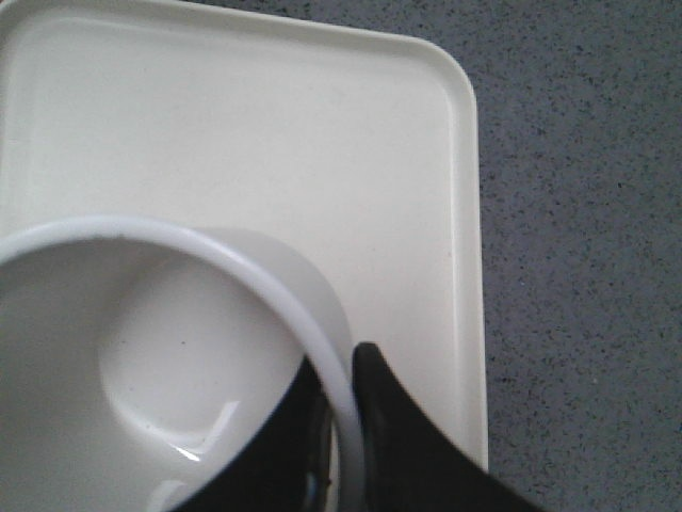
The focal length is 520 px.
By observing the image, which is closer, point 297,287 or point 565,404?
point 297,287

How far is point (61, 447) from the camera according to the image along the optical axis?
0.144 metres

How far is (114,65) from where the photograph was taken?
0.763ft

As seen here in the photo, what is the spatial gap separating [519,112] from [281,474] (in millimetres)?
262

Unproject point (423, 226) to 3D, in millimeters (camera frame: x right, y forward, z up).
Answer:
(43, 260, 8)

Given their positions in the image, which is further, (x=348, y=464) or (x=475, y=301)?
(x=475, y=301)

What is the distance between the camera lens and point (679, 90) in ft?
1.044

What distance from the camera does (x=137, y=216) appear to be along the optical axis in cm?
22.7

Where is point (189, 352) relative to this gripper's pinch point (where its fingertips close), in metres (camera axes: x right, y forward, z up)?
(-0.053, 0.059, -0.004)

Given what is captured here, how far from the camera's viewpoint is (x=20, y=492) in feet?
0.425

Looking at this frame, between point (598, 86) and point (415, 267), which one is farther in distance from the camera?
point (598, 86)

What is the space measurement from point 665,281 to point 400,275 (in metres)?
0.160

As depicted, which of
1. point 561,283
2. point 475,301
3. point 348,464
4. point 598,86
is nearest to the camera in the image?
point 348,464

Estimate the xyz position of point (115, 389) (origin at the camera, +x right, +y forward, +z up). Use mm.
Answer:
(-70, 167, -46)

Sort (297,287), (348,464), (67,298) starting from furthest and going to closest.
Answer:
(297,287) → (67,298) → (348,464)

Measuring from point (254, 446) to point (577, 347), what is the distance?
0.244m

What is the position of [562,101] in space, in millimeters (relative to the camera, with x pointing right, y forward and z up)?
(125, 295, 79)

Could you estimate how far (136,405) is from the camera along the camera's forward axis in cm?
16.9

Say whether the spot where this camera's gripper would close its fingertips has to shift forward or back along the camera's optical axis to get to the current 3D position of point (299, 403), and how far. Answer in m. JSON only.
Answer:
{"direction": "back", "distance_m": 0.028}

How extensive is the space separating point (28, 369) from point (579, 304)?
0.253 m

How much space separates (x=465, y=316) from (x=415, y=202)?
0.061 m

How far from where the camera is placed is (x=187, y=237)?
0.343ft

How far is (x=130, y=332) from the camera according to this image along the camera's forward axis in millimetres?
171

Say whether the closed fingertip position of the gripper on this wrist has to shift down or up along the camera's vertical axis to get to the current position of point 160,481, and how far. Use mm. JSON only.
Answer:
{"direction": "down", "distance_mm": 39}

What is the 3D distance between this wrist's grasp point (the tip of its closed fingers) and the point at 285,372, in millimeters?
64

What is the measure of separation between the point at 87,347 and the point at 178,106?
0.121 meters

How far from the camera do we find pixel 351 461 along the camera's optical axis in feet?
0.322
